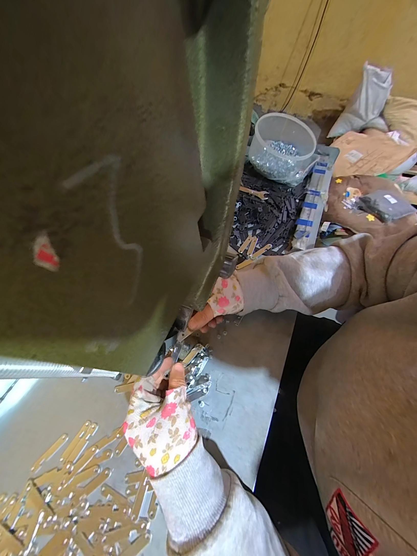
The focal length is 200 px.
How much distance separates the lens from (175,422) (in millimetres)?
206

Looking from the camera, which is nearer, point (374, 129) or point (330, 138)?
point (374, 129)

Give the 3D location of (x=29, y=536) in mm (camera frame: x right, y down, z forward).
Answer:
(-218, 313, 238)

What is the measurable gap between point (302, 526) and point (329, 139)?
7.758 feet

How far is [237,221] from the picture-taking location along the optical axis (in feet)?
1.484

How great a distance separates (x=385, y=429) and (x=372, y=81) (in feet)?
7.352

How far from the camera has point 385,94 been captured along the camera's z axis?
146.0cm

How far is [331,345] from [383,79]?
7.170ft

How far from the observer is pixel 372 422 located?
213mm

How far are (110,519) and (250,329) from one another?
30.0 cm

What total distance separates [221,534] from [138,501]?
14.0 cm

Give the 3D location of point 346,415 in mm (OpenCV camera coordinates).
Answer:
(163, 162, 232)

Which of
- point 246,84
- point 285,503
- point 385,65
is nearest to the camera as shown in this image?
point 246,84

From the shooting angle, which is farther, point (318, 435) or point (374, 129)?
point (374, 129)

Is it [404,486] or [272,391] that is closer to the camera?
[404,486]

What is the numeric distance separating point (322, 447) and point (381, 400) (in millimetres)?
106

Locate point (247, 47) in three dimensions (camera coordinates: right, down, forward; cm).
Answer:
(1.9, -11.2, 9.6)

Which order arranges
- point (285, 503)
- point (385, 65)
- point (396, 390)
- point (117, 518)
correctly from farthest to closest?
1. point (385, 65)
2. point (285, 503)
3. point (117, 518)
4. point (396, 390)

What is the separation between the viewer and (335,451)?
235mm

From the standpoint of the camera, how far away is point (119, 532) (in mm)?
233

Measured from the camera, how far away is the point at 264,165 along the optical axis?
0.490 m

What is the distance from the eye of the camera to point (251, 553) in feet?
0.575

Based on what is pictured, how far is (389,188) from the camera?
871mm
